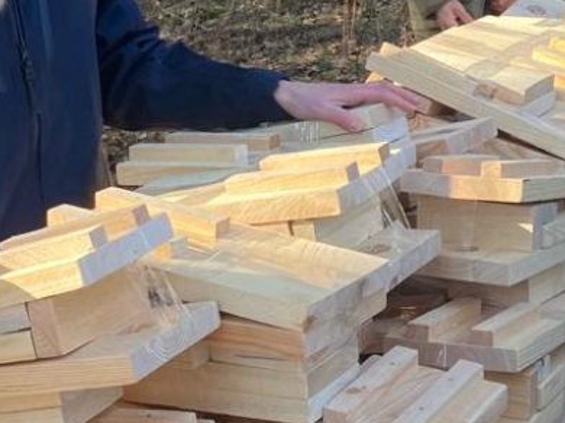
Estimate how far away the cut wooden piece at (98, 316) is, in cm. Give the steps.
Edge pixels: (30, 334), (149, 292)
True size ~ 14.4 cm
Size in the image = sqrt((149 - 30)**2 + (334 - 292)**2) = 126 px
Focal length ~ 1320 px
Depth = focal length * true size / size in the image = 1320 * 14.4 / 126 = 150.9 cm
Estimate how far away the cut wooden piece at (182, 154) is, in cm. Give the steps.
Edge pixels: (128, 153), (250, 156)
True size ~ 23.0 cm
Size in the image = sqrt((250 - 128)**2 + (156 - 153)**2) = 122 px
Depth = focal length * true size / size in the image = 1320 * 23.0 / 122 = 248.9 cm
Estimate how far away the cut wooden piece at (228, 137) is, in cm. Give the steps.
Edge pixels: (167, 133), (280, 145)
True size ~ 22.2 cm
Size in the image = sqrt((280 - 167)**2 + (145 - 133)**2) = 114 px
Depth = focal length * true size / size in the image = 1320 * 22.2 / 114 = 257.1 cm
